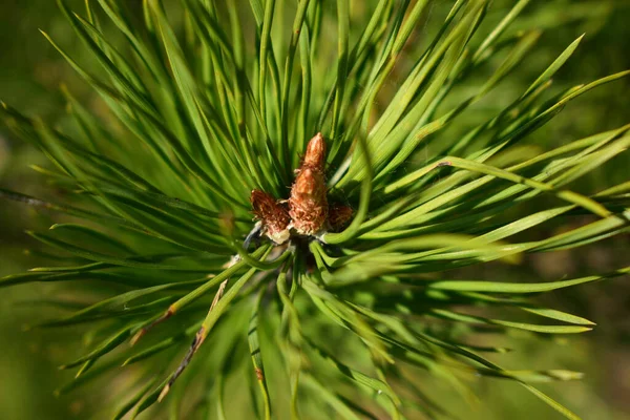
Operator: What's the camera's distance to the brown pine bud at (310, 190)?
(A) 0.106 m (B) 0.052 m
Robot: A
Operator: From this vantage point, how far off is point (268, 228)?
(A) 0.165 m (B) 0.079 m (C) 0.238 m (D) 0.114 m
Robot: D
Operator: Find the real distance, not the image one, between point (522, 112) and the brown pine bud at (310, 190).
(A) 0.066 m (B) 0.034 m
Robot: B
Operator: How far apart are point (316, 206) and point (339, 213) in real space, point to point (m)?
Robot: 0.006 m
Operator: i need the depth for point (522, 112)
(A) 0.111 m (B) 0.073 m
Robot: A
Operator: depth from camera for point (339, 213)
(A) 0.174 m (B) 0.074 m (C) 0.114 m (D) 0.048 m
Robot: C
